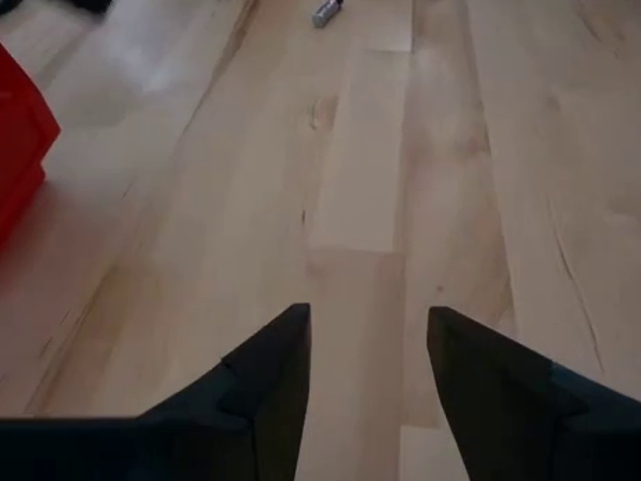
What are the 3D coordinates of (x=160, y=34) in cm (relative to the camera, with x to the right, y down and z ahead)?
(-13.1, -17.0, 37.2)

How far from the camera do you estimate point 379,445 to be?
0.514 ft

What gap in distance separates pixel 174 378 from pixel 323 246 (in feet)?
0.287

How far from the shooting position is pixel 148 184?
0.829ft

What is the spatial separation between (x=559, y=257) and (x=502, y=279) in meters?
0.031

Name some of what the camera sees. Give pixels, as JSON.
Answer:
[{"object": "battery", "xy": [326, 9]}]

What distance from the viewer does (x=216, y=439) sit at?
43 mm

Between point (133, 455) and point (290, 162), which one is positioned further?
point (290, 162)

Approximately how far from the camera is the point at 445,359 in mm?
93

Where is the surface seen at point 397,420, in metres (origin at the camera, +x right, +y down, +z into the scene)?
(0.028, 0.065, 0.161)

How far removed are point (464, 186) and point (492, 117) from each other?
0.066 metres

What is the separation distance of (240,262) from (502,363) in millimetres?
156

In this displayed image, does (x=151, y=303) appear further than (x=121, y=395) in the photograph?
Yes

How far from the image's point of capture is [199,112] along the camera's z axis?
0.970 feet

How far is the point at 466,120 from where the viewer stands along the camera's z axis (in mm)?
273

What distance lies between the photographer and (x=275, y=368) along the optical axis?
0.232 feet

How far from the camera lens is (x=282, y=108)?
0.292 metres

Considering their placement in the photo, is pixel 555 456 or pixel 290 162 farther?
pixel 290 162
